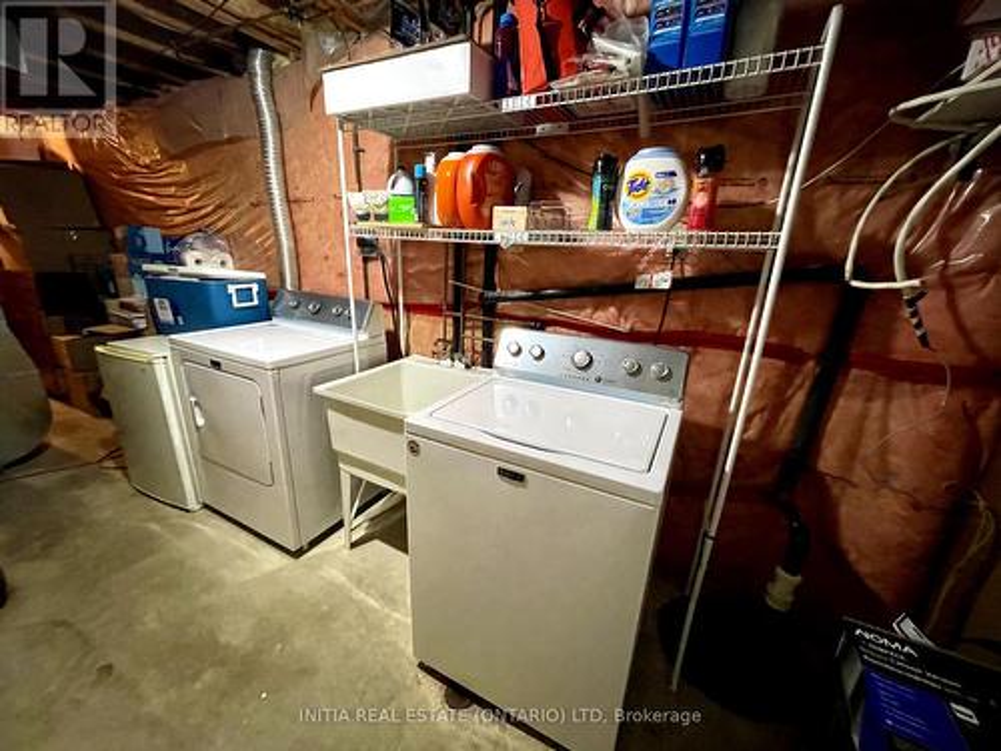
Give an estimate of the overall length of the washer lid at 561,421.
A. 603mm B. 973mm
A
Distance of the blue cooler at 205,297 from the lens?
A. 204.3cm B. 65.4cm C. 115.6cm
A
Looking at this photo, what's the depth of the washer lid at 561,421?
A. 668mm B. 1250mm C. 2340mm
B
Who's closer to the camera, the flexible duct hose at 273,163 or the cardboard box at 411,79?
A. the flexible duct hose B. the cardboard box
B
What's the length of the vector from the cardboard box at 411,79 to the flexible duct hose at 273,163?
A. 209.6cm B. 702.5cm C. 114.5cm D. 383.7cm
C
